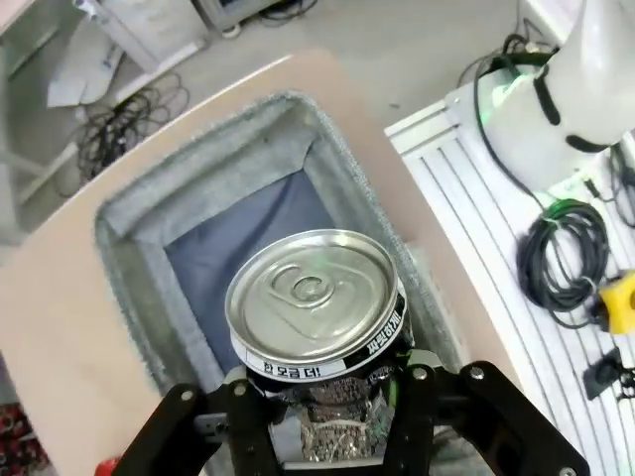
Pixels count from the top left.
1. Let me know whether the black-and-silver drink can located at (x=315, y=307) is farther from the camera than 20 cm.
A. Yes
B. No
B
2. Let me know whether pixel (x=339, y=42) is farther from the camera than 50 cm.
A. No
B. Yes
B
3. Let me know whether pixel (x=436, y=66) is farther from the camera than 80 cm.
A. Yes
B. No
A
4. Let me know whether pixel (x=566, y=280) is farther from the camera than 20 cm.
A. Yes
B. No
A
